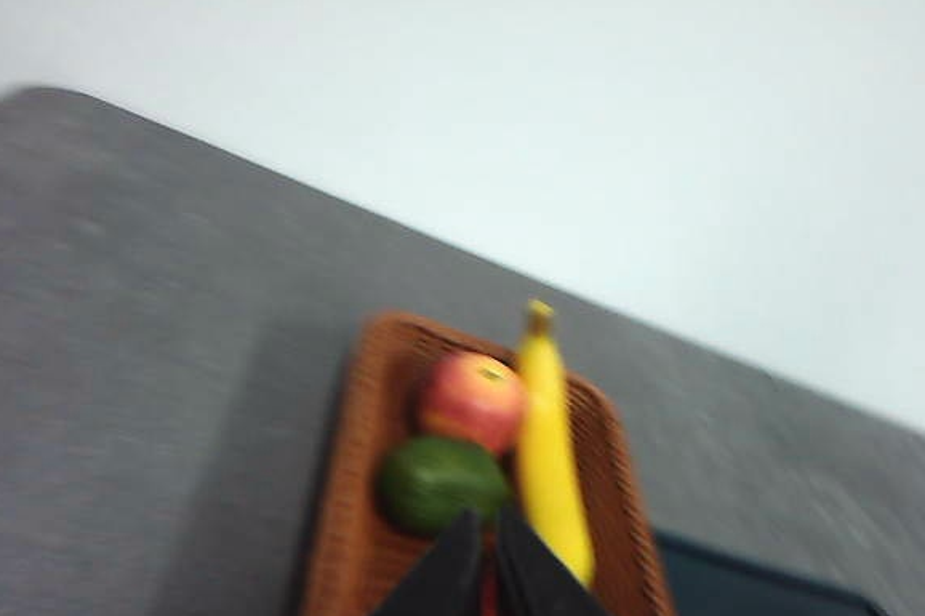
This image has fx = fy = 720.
(1) Approach-axis distance from fingertips to the basket located at (341, 530), please. Roughly is fine.
Solution: 18 cm
(2) how much left or right till im lined up with the basket located at (341, 530)
Roughly is fine.
Solution: Left by 7 cm
